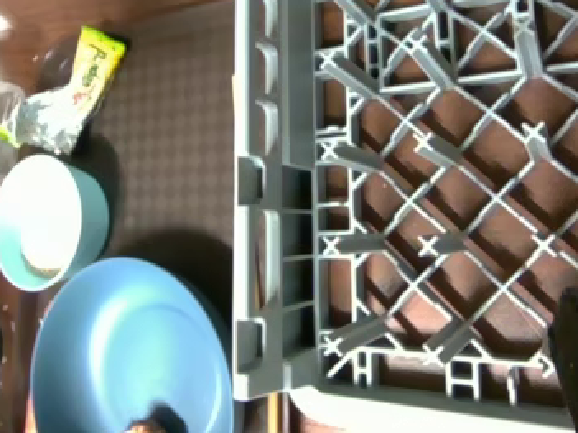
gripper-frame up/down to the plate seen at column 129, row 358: 28.8 centimeters down
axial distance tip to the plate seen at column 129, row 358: 26.5 centimeters
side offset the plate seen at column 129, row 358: 13.1 centimeters left
